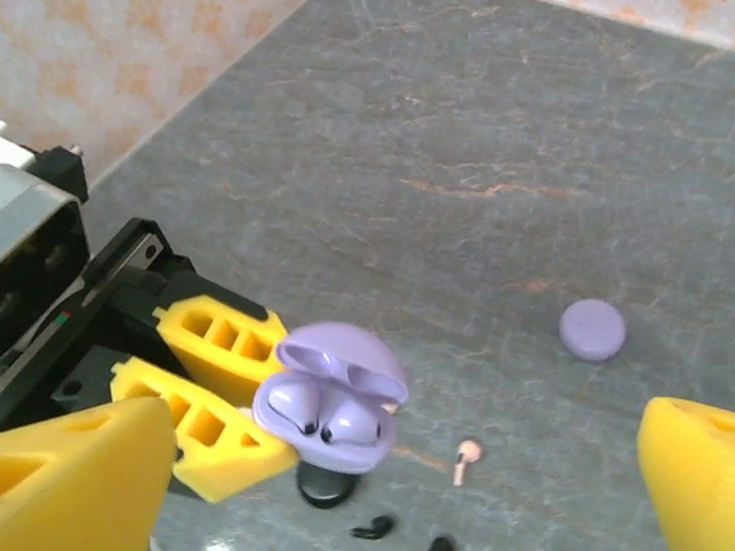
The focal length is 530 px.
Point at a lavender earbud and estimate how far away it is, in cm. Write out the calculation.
Position in the image: (293, 402)
Edge pixels: (273, 408), (317, 408)
Apparent span = 317 - 273 = 44 px
Real span ≈ 1.4 cm
Depth = focal length · real span / apparent span = 530 · 1.4 / 44 = 16.9 cm
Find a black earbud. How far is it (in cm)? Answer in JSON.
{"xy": [382, 524], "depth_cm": 37.8}
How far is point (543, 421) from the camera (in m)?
0.397
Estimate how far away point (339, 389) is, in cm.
17.2
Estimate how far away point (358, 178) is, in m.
0.578
